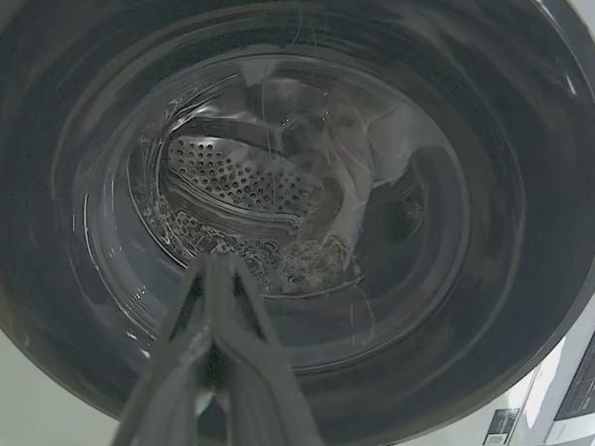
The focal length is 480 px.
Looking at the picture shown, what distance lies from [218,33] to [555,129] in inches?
8.47

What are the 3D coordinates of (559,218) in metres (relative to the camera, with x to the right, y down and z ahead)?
(0.175, -0.002, 0.358)

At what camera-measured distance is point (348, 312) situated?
462mm

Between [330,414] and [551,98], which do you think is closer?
[551,98]

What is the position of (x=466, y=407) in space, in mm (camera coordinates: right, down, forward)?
(150, 166, 449)

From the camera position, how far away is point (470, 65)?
1.017 ft

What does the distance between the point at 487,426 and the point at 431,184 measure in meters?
0.286

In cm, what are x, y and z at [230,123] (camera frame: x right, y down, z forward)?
(-5.3, -7.8, 38.2)

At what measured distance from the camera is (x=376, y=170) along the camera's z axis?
0.396 metres

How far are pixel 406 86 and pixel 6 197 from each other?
29.3 centimetres

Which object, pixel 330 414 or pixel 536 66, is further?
pixel 330 414

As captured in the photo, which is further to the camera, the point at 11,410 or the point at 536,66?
the point at 11,410

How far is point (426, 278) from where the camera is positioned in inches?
16.68

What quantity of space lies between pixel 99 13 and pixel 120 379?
0.315 meters

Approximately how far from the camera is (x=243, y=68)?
1.101ft

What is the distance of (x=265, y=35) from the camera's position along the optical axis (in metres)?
0.310

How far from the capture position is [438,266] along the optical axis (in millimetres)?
415

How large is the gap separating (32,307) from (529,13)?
0.408 m

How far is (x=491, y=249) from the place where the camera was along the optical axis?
1.266ft

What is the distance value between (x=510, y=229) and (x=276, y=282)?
20.4 cm

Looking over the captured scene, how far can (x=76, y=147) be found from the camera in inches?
13.06
